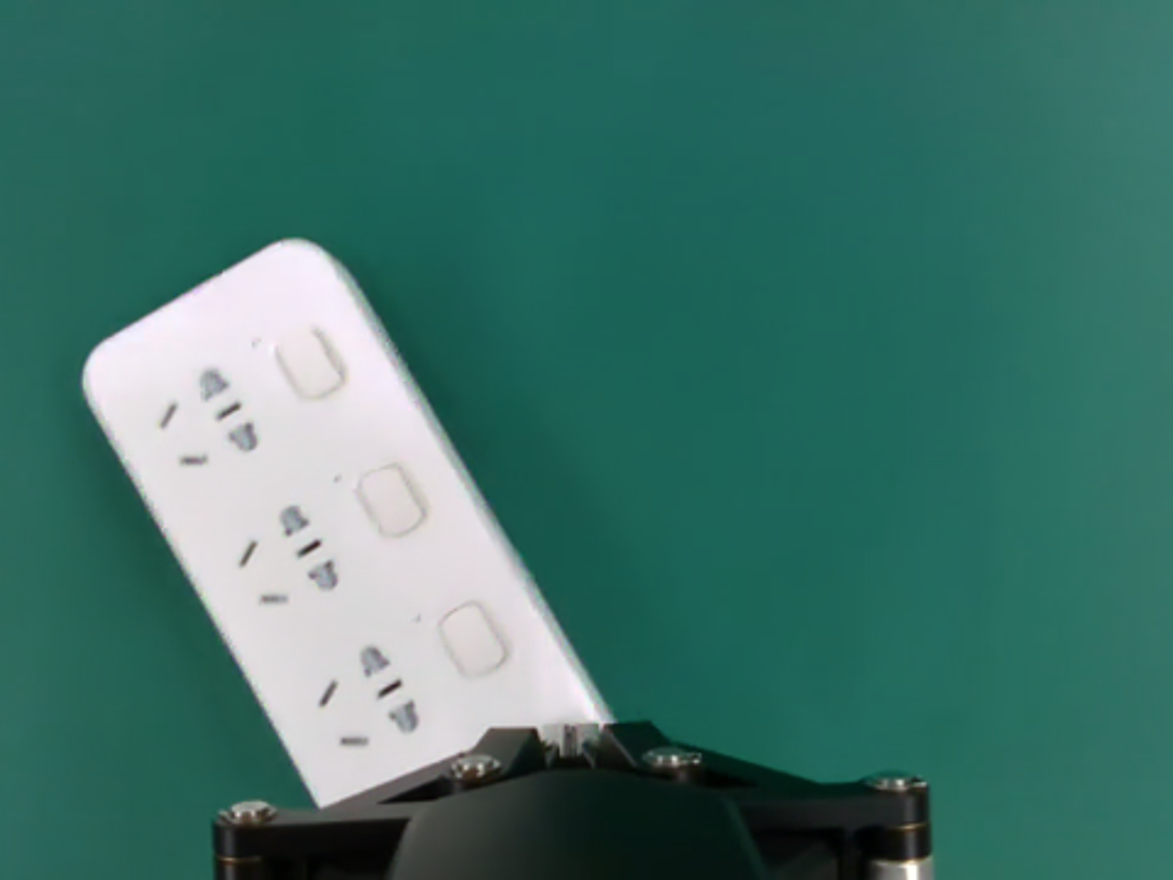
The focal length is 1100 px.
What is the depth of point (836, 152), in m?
0.317
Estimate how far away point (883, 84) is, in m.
0.318
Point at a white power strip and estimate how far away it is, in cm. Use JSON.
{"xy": [392, 634], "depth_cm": 28.8}
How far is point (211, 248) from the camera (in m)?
0.322
